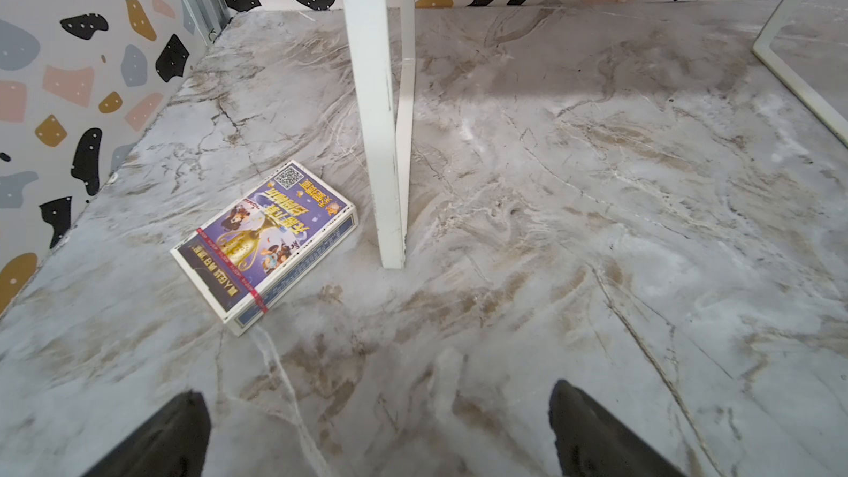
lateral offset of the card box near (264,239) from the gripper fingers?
left: 63 millimetres
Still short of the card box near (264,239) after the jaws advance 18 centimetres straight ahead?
no
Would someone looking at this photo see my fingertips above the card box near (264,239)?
no
